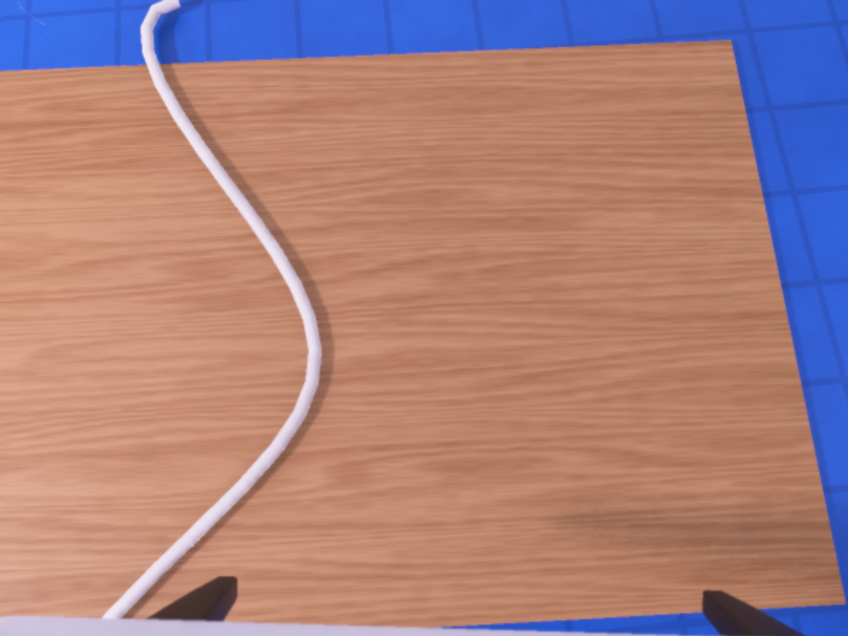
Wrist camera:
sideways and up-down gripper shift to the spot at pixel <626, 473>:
58 millimetres to the right, 9 millimetres up
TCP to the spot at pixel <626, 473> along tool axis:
75 millimetres
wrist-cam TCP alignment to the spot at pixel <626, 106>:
68 millimetres to the right, 143 millimetres up
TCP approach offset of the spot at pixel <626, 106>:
123 millimetres
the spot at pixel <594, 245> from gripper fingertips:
144 millimetres
